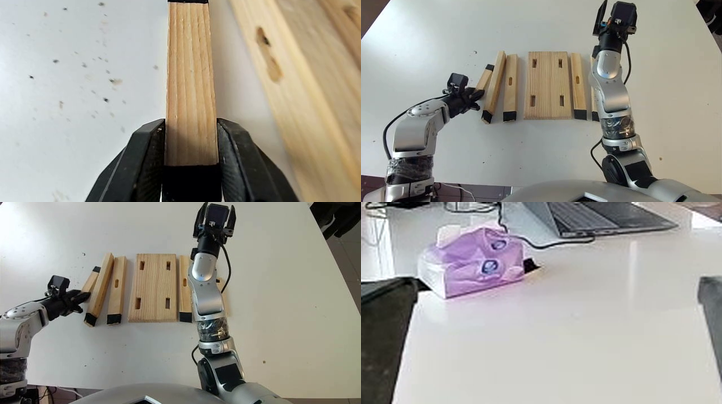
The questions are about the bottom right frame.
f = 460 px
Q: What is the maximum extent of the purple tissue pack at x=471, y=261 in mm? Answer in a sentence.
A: Taking its longest dimension, the purple tissue pack at x=471, y=261 measures about 146 mm.
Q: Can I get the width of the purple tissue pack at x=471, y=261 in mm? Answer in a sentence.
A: The purple tissue pack at x=471, y=261 has a width of 83 mm.
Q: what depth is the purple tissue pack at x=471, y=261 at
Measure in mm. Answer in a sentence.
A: The camera sees the purple tissue pack at x=471, y=261 at a depth of 601 mm.
